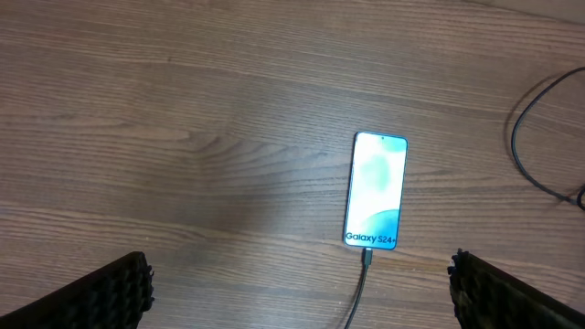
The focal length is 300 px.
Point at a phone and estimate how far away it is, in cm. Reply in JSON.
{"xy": [378, 165], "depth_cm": 41.1}
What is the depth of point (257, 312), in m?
0.398
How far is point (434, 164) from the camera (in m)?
0.429
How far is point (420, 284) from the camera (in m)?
0.423
